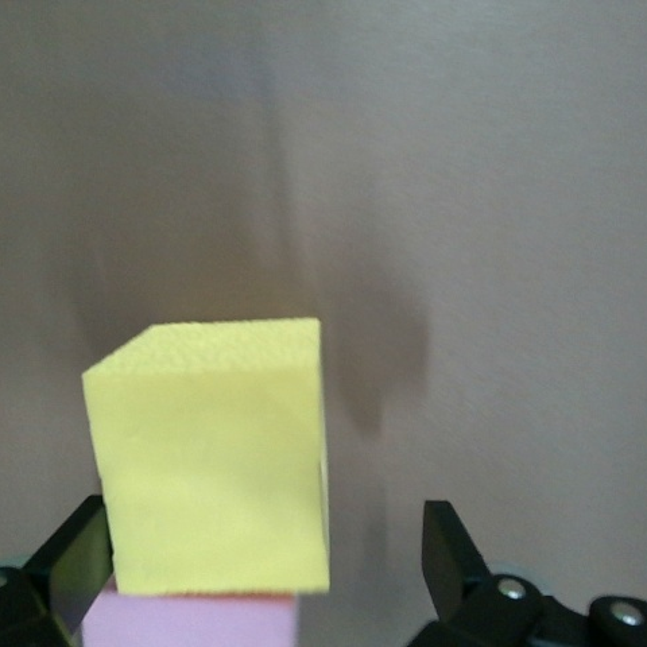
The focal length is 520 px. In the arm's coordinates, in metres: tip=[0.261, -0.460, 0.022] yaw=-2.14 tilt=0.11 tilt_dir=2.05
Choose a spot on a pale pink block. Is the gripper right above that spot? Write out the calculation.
Pale pink block: at (120, 620)
Going straight down, the gripper lands at: (270, 526)
Gap right in the image ≈ -0.038 m
Gap up in the image ≈ -0.011 m
Image right, in the arm's axes = (cos(yaw), sin(yaw)) = (cos(-2.14), sin(-2.14)) = (-0.539, -0.842)
Image up, in the arm's axes = (-sin(yaw), cos(yaw)) = (0.842, -0.539)
Move = gap right × image right + gap up × image up = -0.038 × (-0.539, -0.842) + (-0.011) × (0.842, -0.539) = (0.011, 0.038) m
Goal = tip + move = (0.261, -0.460) + (0.011, 0.038) = (0.272, -0.422) m
Distance to move = √(0.011² + 0.038²) = 0.040 m
Lined up (within 0.02 m)? 0.040 ≥ 0.02, so no
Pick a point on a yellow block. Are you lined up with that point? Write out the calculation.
Yellow block: at (205, 411)
Going straight down, the gripper lands at: (270, 526)
Gap right in the image ≈ -0.010 m
Gap up in the image ≈ 0.049 m
Image right, in the arm's axes = (cos(yaw), sin(yaw)) = (cos(-2.14), sin(-2.14)) = (-0.539, -0.842)
Image up, in the arm's axes = (-sin(yaw), cos(yaw)) = (0.842, -0.539)
Move = gap right × image right + gap up × image up = -0.010 × (-0.539, -0.842) + 0.049 × (0.842, -0.539) = (0.047, -0.018) m
Goal = tip + move = (0.261, -0.460) + (0.047, -0.018) = (0.308, -0.478) m
Distance to move = √(0.047² + (-0.018)²) = 0.050 m
Lined up (within 0.02 m)? 0.050 ≥ 0.02, so no
